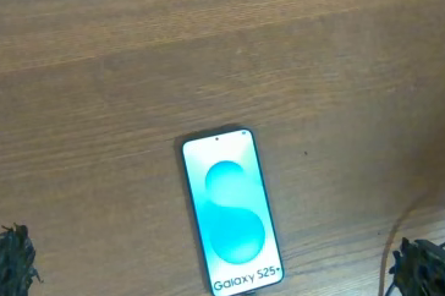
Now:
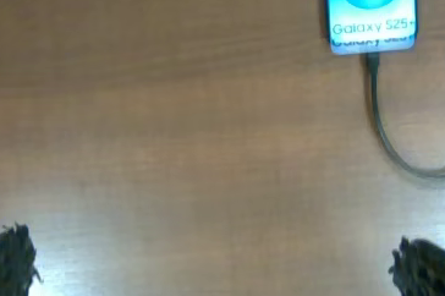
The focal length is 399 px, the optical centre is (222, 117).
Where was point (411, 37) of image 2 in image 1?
[280, 280]
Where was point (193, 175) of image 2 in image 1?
out of view
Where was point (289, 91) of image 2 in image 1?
out of view
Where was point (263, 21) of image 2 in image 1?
[151, 287]
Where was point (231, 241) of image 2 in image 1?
out of view
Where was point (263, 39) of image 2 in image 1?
out of view
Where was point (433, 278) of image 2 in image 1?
on the gripper
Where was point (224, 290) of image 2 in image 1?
out of view
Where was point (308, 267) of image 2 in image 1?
out of view
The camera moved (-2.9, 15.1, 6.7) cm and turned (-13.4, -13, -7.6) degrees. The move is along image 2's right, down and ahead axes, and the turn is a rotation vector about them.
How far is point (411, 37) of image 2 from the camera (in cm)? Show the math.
Match in image 1: (280, 280)
Lens distortion: small
Without the rotation = (280, 280) rotated by (13.4, 13, 7.6) degrees = (354, 196)
Shift in y = 196 - 37 = 159 px
Pixels from centre = 196 - 117 = 79 px
Depth = (focal length * move down - pixels from centre * move ahead) / shift = (399 * 15.1 - 79 * 6.7) / 159 = (6024.9 - 529.3) / 159 = 5495.6 / 159 = 34.6 cm
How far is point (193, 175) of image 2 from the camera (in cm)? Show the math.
Match in image 1: out of view, so can't triangulate
Depth ≈ 37.1 cm
